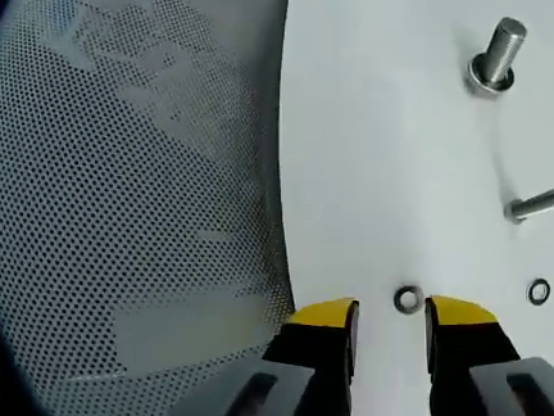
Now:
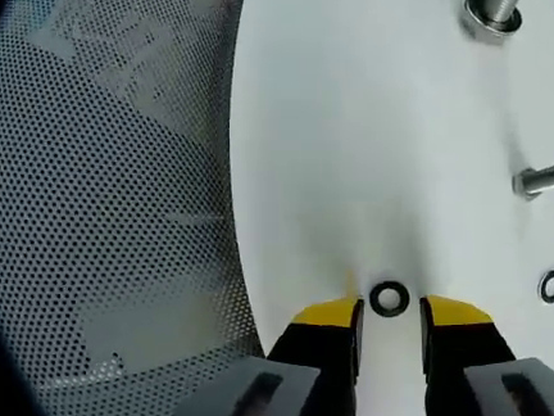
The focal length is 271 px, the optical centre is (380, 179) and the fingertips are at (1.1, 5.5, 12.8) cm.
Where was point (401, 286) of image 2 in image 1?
[416, 288]
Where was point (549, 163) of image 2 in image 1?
[531, 195]
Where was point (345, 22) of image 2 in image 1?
[366, 77]
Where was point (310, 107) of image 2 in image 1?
[337, 148]
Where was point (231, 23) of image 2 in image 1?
[267, 61]
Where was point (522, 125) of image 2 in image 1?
[511, 165]
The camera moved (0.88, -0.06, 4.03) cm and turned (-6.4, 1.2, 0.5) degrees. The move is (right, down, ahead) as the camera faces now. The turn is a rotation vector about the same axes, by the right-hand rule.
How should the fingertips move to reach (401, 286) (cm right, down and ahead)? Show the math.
Same point in image 1: (416, 288)
Lens distortion: too large to triangulate
Depth ≈ 12.7 cm
Right of the camera ≈ 1.1 cm
Down from the camera ≈ 5.3 cm
Offset = (right, down, depth) − fingertips = (1.1, 5.3, 12.7) − (1.1, 5.5, 12.8) = (0.0, -0.2, -0.1) cm
Would the fingertips close on that exact spot? yes
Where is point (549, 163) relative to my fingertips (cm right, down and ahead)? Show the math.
Same point in image 1: (531, 195)
Lens distortion: too large to triangulate
Depth ≈ 13.5 cm
Right of the camera ≈ 9.8 cm
Down from the camera ≈ -0.9 cm
Offset = (right, down, depth) − fingertips = (9.8, -0.9, 13.5) − (1.1, 5.5, 12.8) = (8.7, -6.4, 0.7) cm
Would the fingertips close on that exact spot? no
